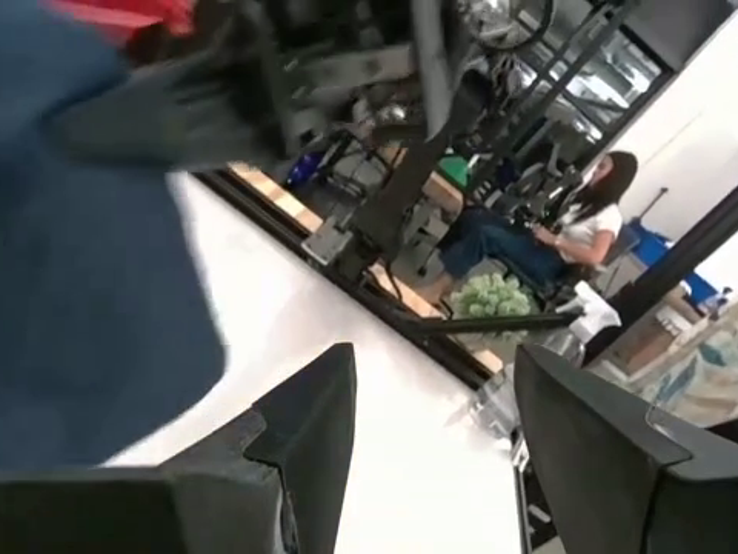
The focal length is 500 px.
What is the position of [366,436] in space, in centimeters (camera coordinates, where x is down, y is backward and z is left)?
(18.6, -57.9, 0.2)

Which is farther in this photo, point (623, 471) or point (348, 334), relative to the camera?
point (348, 334)

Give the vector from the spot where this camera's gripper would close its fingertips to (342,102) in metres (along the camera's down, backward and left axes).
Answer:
(-0.091, -0.095, 0.025)

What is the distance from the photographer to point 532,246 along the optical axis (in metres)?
2.740

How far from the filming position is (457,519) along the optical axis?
1.853 feet

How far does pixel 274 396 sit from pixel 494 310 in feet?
2.679

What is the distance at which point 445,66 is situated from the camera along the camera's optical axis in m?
0.197

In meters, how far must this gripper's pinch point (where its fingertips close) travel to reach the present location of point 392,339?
0.700

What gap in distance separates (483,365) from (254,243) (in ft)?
1.423

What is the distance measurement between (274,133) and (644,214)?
464.0cm

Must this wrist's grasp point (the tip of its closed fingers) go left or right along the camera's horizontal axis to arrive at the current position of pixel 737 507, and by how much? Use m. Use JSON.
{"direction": "right", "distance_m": 0.020}

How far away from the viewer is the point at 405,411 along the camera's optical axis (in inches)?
26.30

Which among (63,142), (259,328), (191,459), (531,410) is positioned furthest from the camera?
(259,328)

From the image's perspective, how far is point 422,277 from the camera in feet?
9.133

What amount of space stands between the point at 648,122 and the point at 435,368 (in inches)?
159.01

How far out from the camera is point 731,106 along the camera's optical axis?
12.532ft

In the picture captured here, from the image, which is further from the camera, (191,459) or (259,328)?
(259,328)

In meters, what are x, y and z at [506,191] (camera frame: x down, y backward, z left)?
(-0.487, -2.823, -0.788)

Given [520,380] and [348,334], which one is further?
[348,334]

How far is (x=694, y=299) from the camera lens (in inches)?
141.44

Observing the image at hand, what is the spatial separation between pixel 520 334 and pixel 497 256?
6.707 ft

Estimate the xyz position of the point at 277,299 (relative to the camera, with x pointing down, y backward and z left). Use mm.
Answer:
(31, -685, 124)

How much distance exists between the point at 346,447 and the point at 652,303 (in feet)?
2.533

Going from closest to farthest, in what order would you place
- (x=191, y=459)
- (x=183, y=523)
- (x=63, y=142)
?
(x=183, y=523) → (x=191, y=459) → (x=63, y=142)

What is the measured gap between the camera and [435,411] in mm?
715

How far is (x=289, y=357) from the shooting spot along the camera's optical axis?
1.984 ft

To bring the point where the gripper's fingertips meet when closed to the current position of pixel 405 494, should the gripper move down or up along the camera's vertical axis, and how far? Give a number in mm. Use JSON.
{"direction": "down", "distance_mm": 220}
